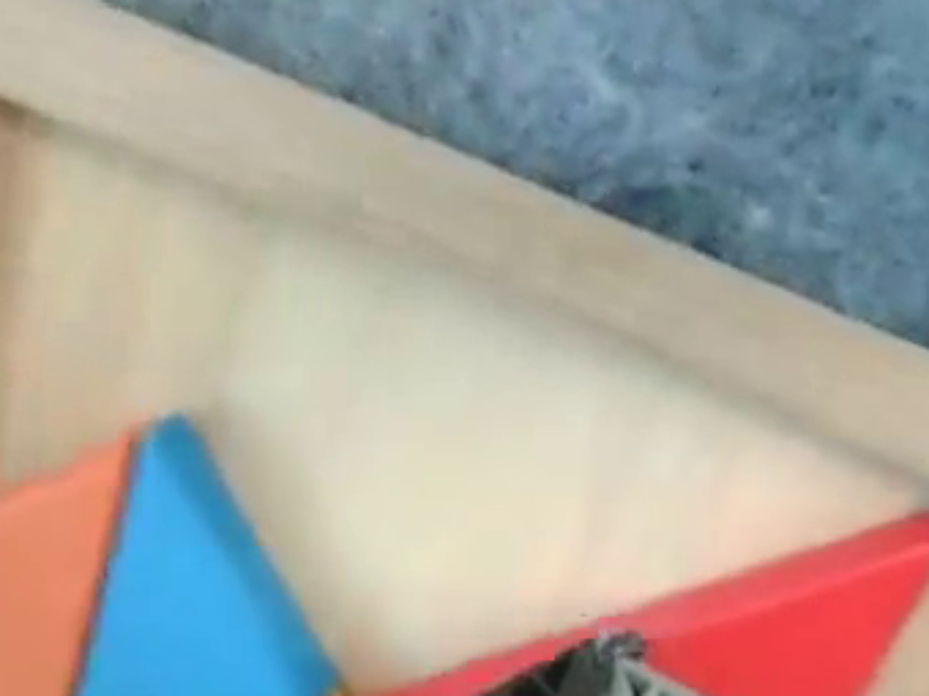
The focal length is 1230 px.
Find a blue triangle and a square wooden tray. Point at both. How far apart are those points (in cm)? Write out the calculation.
Blue triangle: at (200, 661), depth: about 12.9 cm
Square wooden tray: at (498, 418), depth: about 12.4 cm
Offset across the image: about 4.0 cm
Depth offset = 12.9 - 12.4 = 0.5 cm
Straight-line distance = sqrt(offset across the image^2 + depth offset^2) = sqrt(4.0^2 + 0.5^2) = 4.0 cm
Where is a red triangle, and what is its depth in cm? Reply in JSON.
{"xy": [785, 642], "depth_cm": 12.4}
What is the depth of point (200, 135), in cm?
11.3
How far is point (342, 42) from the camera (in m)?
0.114
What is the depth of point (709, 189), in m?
0.116
